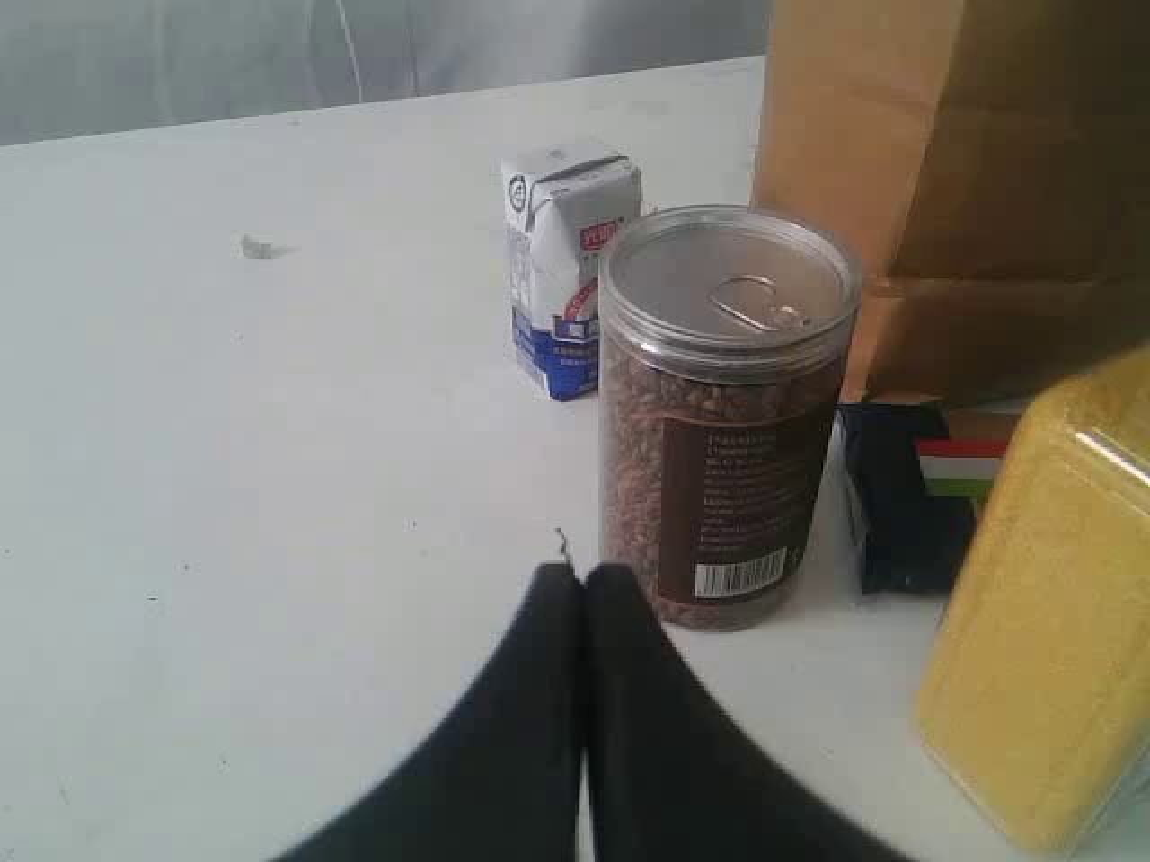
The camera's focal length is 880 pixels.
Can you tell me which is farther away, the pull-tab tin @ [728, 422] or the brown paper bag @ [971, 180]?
The brown paper bag is deeper.
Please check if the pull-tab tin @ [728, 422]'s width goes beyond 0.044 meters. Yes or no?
Yes.
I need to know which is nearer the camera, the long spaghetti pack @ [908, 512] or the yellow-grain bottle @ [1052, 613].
It's the yellow-grain bottle.
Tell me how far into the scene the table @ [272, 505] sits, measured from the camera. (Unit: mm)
It's about 350 millimeters away.
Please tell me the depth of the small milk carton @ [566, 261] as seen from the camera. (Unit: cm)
About 35.2 centimeters from the camera.
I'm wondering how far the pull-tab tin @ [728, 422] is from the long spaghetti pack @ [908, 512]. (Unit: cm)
10.8 centimeters
